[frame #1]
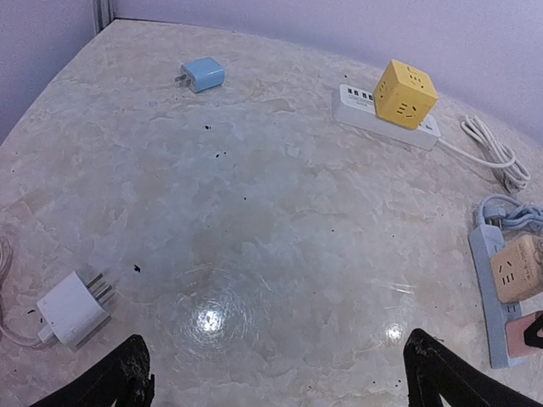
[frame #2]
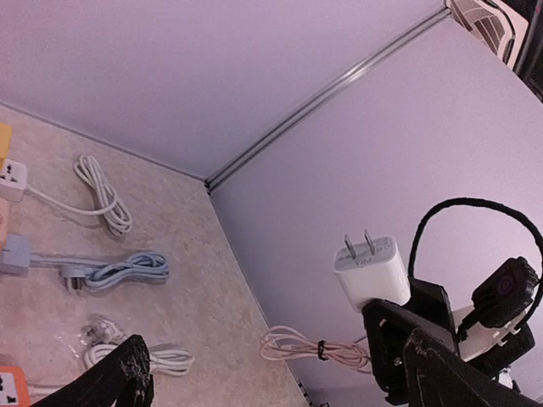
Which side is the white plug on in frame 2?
Right

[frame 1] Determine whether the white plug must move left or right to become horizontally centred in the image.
Right

